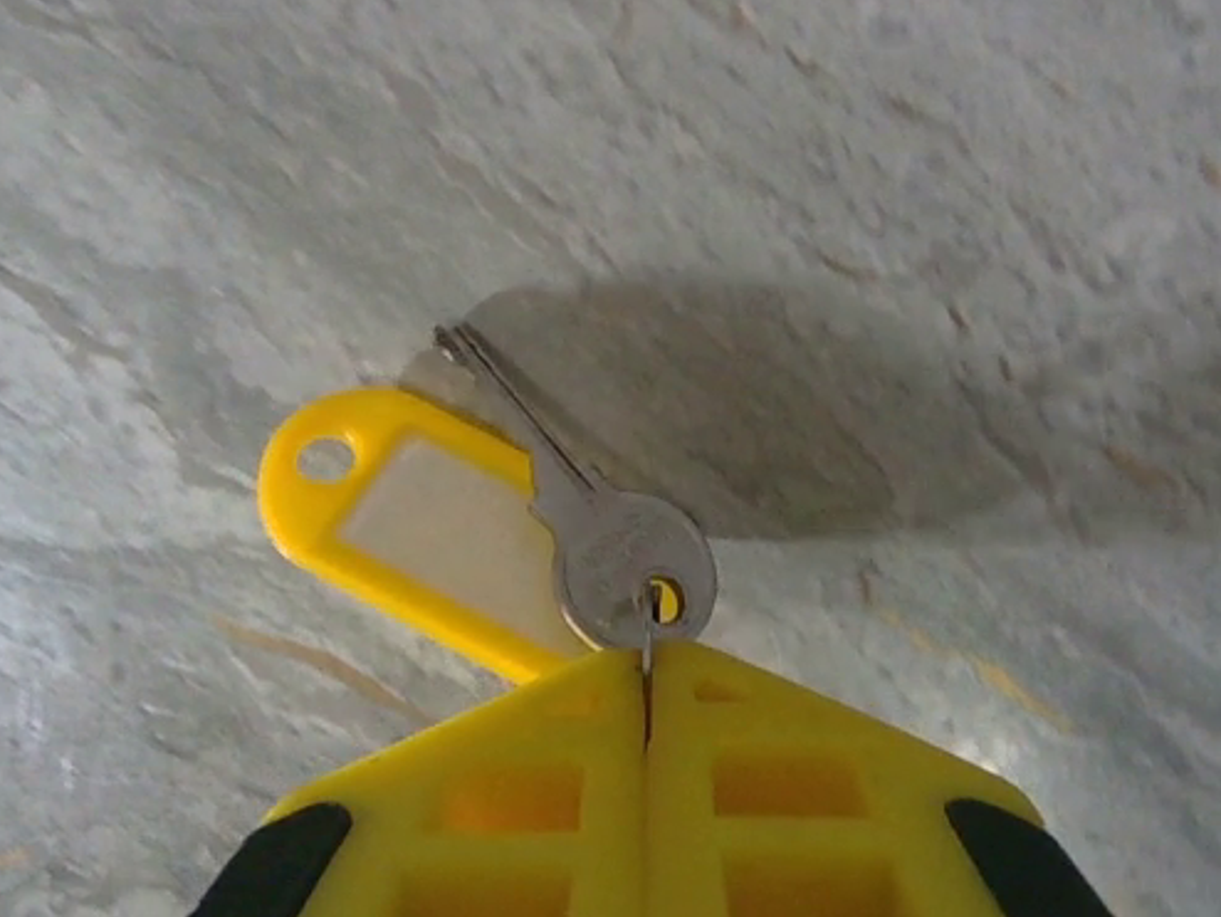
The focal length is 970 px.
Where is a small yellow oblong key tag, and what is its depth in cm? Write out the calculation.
Location: (426, 530)
Opposite edges: (276, 435), (552, 584)
Apparent size = √((552 − 276)² + (584 − 435)²) = 314 px
Real size ≈ 3.6 cm
Distance = focal length × real size ÷ apparent size = 970 × 3.6 ÷ 314 = 11.1 cm
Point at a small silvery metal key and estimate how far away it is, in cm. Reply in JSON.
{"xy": [624, 542], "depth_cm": 10.4}
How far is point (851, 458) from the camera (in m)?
0.102
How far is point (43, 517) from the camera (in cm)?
12.3
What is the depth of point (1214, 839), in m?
0.102
